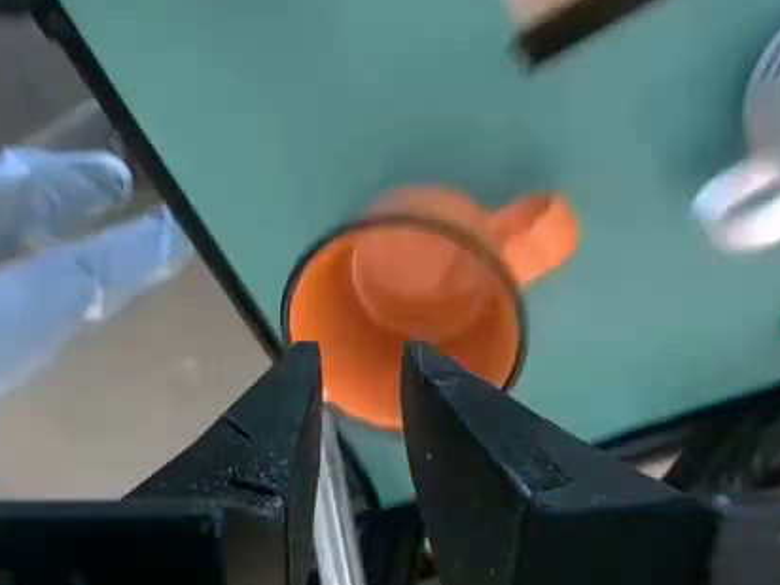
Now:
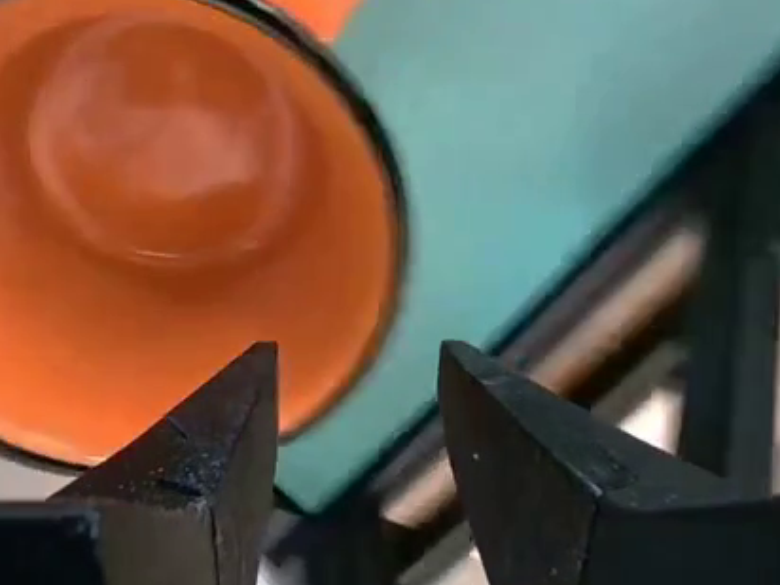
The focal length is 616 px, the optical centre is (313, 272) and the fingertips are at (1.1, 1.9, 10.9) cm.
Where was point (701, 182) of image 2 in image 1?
[700, 430]
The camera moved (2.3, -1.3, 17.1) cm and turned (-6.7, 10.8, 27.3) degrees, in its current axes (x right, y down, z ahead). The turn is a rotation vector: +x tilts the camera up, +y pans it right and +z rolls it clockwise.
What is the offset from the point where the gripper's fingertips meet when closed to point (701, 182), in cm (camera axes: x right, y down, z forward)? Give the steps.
In image 1: (700, 430)
Lens distortion: small
With the camera's turn undone = (700, 430) rotated by (6.7, -10.8, -27.3) degrees = (565, 198)
Parallax in x = 565 - 701 = -136 px
Pixels from centre = 565 - 313 = 252 px
Depth = (focal length · move right - pixels from centre · move ahead) / parallax = (616 · 2.3 - 252 · 17.1) / (-136) = (1416.8 - 4309.2) / (-136) = -2892.4 / (-136) = 21.3 cm
Right of the camera = (x - centre x) · depth / focal length = (701 - 313) · 21.3 / 616 = 13.4 cm
Down from the camera = (y - centre y) · depth / focal length = (182 - 272) · 21.3 / 616 = -3.1 cm
Offset = (right, down, depth) - fingertips = (13.4, -3.1, 21.3) - (1.1, 1.9, 10.9) = (12.3, -5.0, 10.4) cm
Would closing now pinch that exact spot? no
